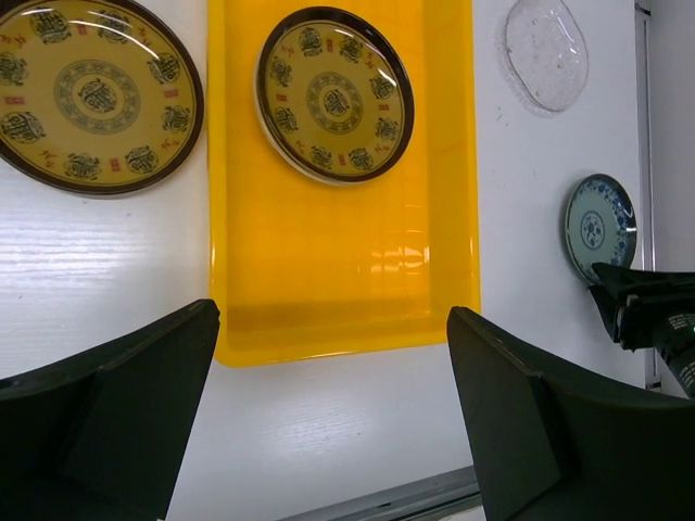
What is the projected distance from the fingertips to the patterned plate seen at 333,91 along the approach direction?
It's 11.0 inches.
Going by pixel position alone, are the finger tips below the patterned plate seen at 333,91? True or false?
True.
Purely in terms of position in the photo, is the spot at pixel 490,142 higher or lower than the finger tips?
The spot at pixel 490,142 is higher in the photo.
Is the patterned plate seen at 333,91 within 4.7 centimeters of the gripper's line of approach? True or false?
false
